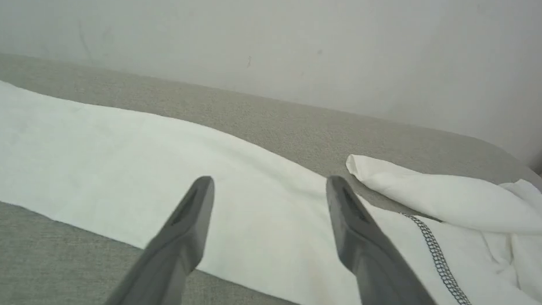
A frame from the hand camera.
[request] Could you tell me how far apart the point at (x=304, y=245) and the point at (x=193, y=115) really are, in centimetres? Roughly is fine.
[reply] 17
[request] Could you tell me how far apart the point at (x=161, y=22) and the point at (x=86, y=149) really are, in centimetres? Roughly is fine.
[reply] 32
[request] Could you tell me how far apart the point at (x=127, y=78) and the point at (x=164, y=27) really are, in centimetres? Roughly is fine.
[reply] 17
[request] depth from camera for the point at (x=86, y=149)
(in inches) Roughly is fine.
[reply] 8
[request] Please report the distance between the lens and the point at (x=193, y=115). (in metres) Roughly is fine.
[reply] 0.30
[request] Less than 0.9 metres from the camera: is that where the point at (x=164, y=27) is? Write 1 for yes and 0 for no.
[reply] 1
